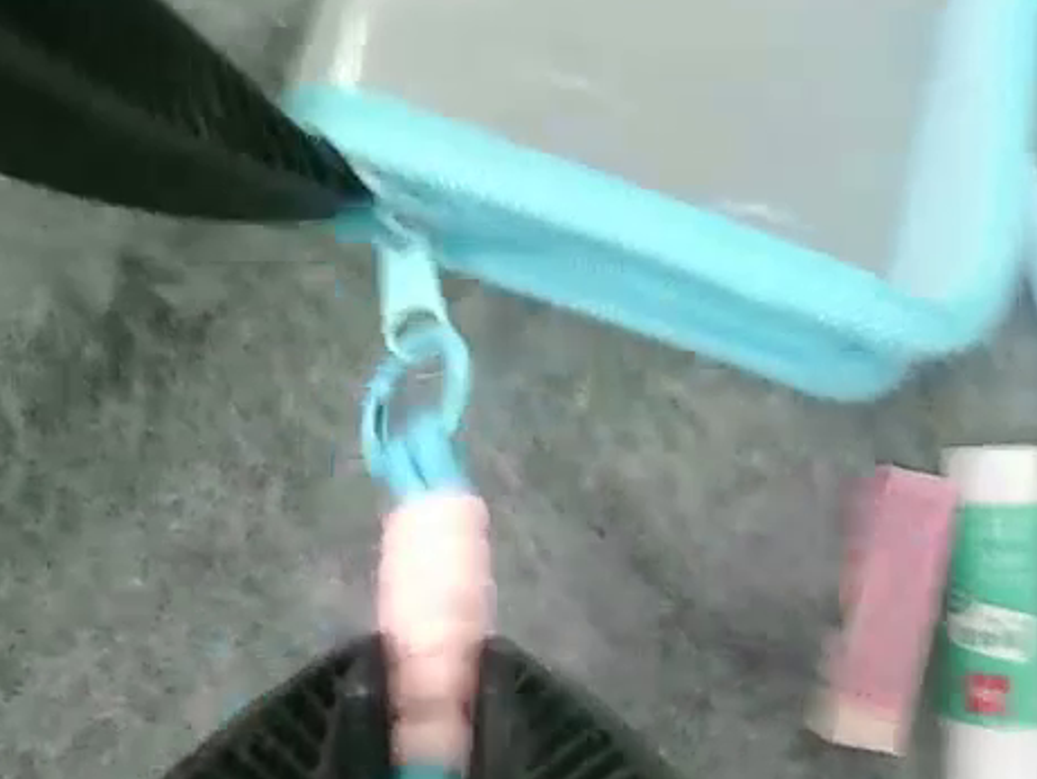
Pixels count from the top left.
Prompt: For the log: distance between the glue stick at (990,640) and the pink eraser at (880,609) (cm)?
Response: 2.5

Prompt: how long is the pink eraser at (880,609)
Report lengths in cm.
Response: 5.8

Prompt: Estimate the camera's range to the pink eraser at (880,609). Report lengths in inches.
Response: 8.3

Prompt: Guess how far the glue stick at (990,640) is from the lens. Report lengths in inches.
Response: 8.4

